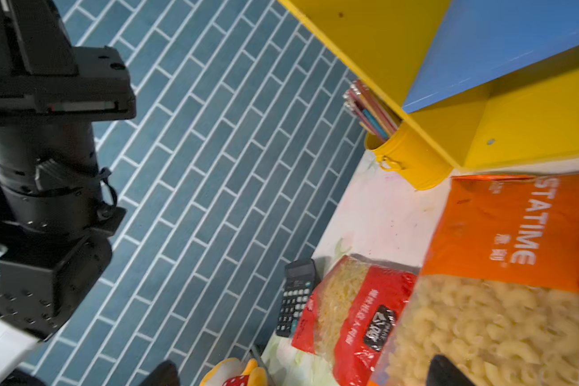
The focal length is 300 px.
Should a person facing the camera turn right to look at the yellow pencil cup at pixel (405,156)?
no
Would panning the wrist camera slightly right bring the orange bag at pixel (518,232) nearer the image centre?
yes
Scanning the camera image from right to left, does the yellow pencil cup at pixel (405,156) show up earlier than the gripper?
yes
